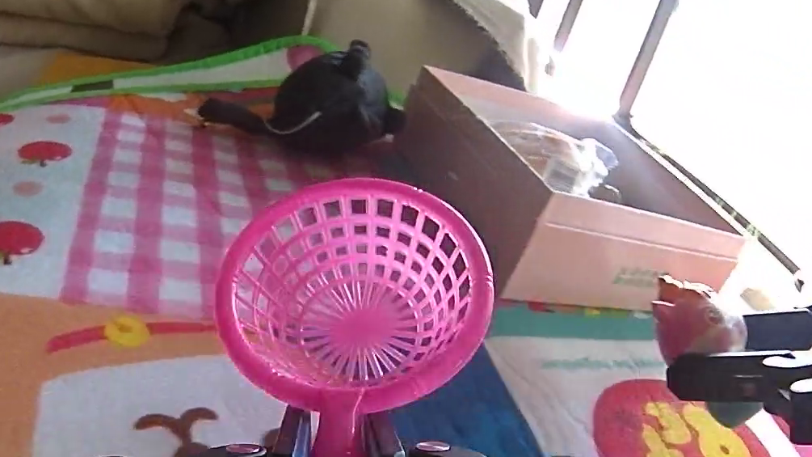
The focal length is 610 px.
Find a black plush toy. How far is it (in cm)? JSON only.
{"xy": [331, 107], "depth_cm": 37.4}
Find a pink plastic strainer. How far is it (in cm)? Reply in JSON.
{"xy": [354, 293], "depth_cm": 14.9}
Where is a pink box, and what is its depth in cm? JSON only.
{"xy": [570, 249], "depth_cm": 31.0}
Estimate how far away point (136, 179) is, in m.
0.312
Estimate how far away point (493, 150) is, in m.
0.337
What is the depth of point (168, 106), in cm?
41.0
